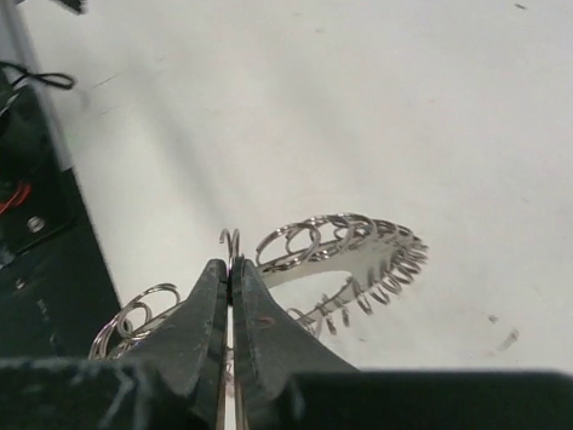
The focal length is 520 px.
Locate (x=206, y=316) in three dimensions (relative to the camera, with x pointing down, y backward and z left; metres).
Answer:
(0.019, -0.097, 0.015)

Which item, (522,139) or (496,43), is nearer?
(522,139)

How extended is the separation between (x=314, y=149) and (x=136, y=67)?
22.8 cm

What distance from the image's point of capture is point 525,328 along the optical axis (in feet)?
1.180

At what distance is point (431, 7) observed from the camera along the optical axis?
50.0 cm

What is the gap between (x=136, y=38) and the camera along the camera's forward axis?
563mm

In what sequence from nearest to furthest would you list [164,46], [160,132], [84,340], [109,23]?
[84,340] → [160,132] → [164,46] → [109,23]

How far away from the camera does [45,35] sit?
1.966 ft

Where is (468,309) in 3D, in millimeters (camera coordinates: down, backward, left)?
(65, -371, -123)

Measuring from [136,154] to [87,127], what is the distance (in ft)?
0.241

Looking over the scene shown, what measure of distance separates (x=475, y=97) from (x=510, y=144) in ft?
0.172

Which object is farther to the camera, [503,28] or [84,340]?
[503,28]

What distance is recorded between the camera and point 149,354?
0.261 feet

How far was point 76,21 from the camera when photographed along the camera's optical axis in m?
0.599

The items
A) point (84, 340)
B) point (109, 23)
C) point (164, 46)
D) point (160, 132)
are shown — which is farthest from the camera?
point (109, 23)

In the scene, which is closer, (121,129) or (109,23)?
(121,129)

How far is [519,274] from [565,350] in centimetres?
5.5

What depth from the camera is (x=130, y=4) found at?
23.32 inches

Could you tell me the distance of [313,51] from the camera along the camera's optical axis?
0.504 m

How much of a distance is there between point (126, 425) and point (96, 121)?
532 mm

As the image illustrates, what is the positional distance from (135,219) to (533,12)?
15.54 inches

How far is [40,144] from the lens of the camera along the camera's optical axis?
0.505m

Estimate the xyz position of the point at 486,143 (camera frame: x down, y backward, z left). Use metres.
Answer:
(-0.056, -0.426, -0.155)
